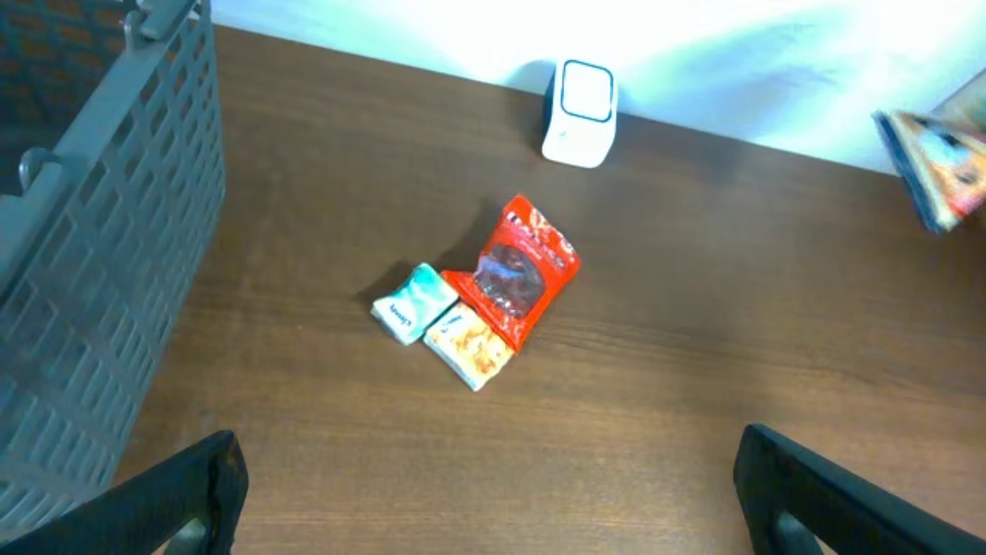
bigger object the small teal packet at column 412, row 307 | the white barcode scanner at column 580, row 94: The white barcode scanner
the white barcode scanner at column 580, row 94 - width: 9.4 centimetres
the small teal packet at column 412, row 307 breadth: 4.7 centimetres
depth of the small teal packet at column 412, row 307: 48.7 centimetres
